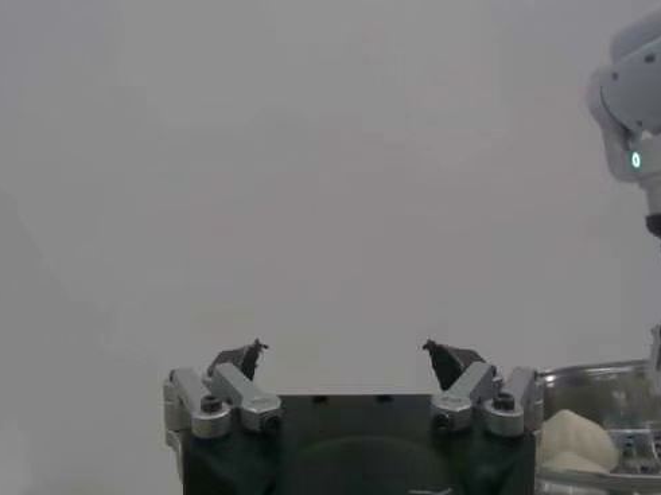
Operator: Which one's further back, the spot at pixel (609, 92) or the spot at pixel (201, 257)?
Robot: spot at pixel (201, 257)
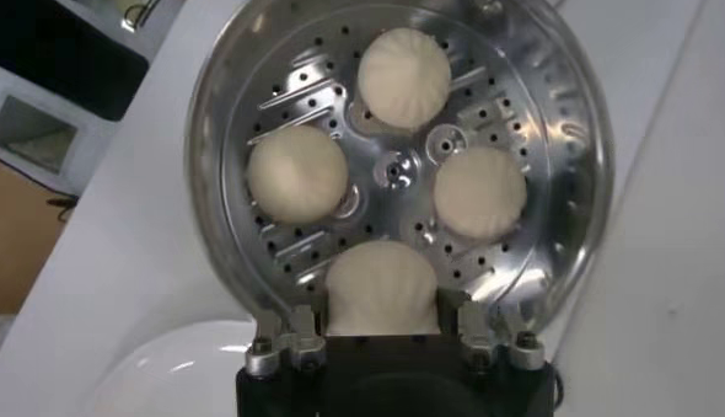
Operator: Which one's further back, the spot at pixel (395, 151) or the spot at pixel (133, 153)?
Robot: spot at pixel (133, 153)
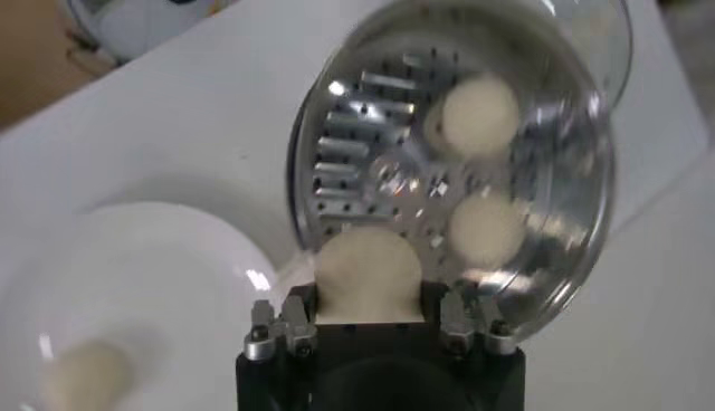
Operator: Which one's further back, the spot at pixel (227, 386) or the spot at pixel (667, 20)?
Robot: spot at pixel (667, 20)
